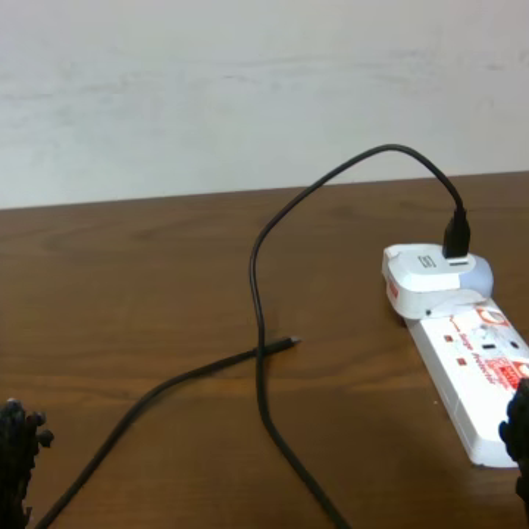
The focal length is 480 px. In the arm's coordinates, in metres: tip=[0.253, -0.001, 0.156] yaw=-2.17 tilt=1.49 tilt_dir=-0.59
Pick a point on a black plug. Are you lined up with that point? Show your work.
Black plug: at (456, 243)
Spot straight below the gripper: below the image
Offset right in the image ≈ 0.135 m
Offset up in the image ≈ 0.235 m
Image right, in the arm's axes = (cos(yaw), sin(yaw)) = (cos(-2.17), sin(-2.17)) = (-0.564, -0.826)
Image up, in the arm's axes = (-sin(yaw), cos(yaw)) = (0.826, -0.564)
Move = offset right × image right + offset up × image up = 0.135 × (-0.564, -0.826) + 0.235 × (0.826, -0.564) = (0.118, -0.244) m
Target = tip + move = (0.253, -0.001) + (0.118, -0.244) = (0.371, -0.245) m
Distance to move = √(0.118² + (-0.244)²) = 0.271 m
Lined up (within 0.02 m)? 0.271 ≥ 0.02, so no
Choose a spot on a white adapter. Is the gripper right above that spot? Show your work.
White adapter: at (475, 353)
Spot straight below the gripper: below the image
Offset right in the image ≈ 0.129 m
Offset up in the image ≈ 0.168 m
Image right, in the arm's axes = (cos(yaw), sin(yaw)) = (cos(-2.17), sin(-2.17)) = (-0.564, -0.826)
Image up, in the arm's axes = (-sin(yaw), cos(yaw)) = (0.826, -0.564)
Move = offset right × image right + offset up × image up = 0.129 × (-0.564, -0.826) + 0.168 × (0.826, -0.564) = (0.066, -0.201) m
Target = tip + move = (0.253, -0.001) + (0.066, -0.201) = (0.319, -0.202) m
Distance to move = √(0.066² + (-0.201)²) = 0.212 m
Lined up (within 0.02 m)? 0.212 ≥ 0.02, so no
